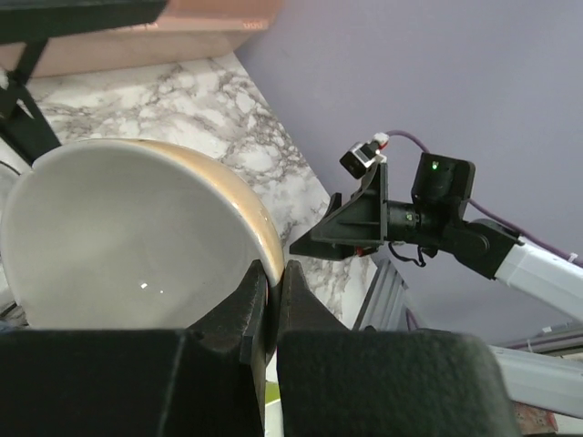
Between the surface at <88, 296> and the surface at <273, 35>, which is at greater depth? Answer: the surface at <273, 35>
the surface at <168, 299> or the surface at <260, 106> nearer to camera Answer: the surface at <168, 299>
How far does the surface at <240, 210> sit from the surface at <260, 106>? Answer: 0.623 m
What's the depth of the surface at <271, 272> in this frame? Answer: 0.121 m
please estimate depth for the surface at <338, 311> Answer: 0.613 m
Depth to the surface at <240, 210>, please. Answer: 0.115 m
